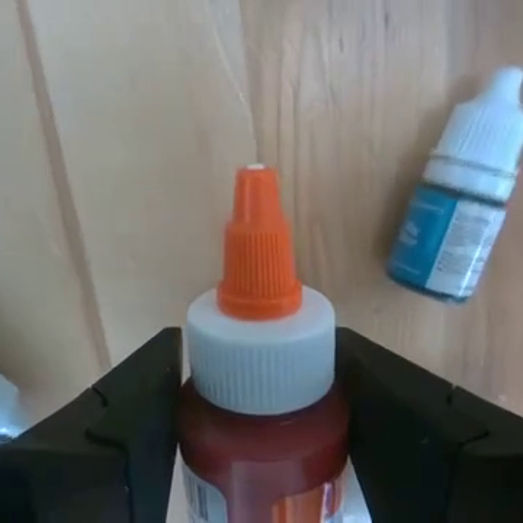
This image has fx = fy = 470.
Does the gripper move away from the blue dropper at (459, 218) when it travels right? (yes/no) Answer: No
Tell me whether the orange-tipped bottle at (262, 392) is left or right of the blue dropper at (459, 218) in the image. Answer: left
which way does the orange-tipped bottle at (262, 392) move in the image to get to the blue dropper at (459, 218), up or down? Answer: up
